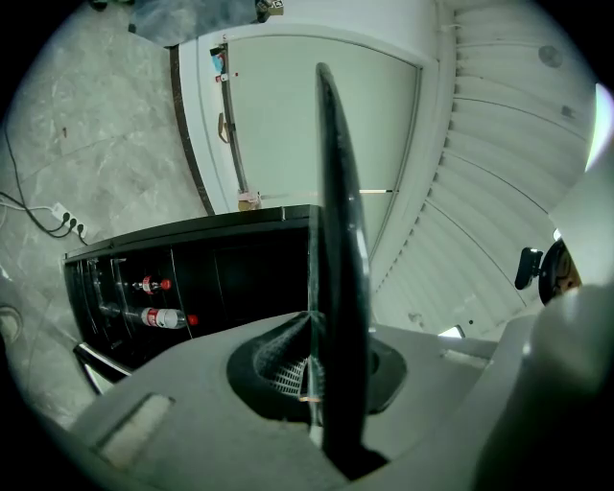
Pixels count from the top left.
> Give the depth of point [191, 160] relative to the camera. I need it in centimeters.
102.8 centimeters.
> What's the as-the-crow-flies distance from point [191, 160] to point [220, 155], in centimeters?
28.5 centimeters.
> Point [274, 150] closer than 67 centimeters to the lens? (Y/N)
N.
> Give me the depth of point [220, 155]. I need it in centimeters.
112.1 centimeters.
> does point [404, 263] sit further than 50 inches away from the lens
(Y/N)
Y.
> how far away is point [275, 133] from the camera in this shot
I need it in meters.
1.222 meters.
